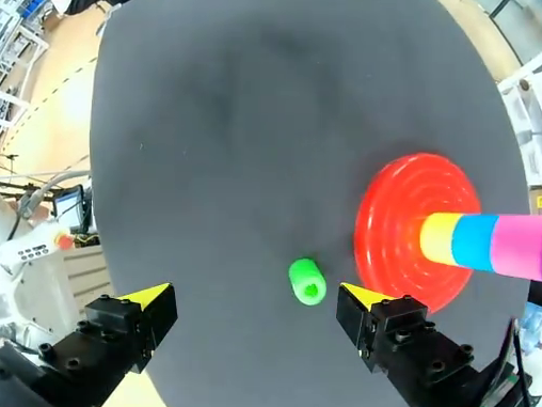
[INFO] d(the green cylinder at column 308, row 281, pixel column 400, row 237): 9.5 centimeters
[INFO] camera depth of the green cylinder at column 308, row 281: 15.0 centimeters
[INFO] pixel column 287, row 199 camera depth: 20.9 centimeters
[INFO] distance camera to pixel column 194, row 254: 21.2 centimeters
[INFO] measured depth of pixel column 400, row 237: 17.6 centimeters
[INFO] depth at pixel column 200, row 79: 22.4 centimeters
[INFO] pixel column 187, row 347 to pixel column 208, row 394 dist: 7.8 centimeters
